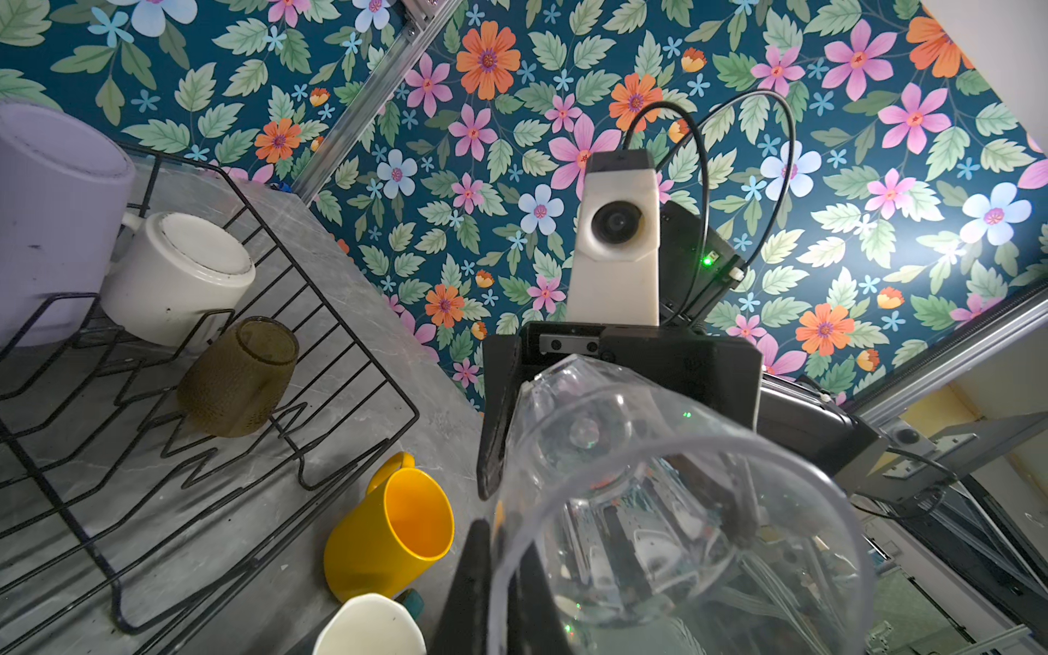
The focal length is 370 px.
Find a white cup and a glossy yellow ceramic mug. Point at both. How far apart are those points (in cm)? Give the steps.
White cup: pixel (373, 626), depth ≈ 23.9 cm
Glossy yellow ceramic mug: pixel (416, 530), depth ≈ 36.2 cm
Offset in the image plane ≈ 0.4 cm
Depth offset = 36.2 − 23.9 = 12.3 cm
Straight-line distance = √(offset in the image plane² + depth offset²) = √(0.4² + 12.3²) = 12.3 cm
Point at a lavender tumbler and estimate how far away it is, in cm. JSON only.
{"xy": [89, 185], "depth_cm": 21.4}
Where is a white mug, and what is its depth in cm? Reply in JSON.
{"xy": [183, 271], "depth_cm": 28.8}
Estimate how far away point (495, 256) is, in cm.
74.9
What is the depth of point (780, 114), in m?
0.611
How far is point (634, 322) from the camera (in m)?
0.198
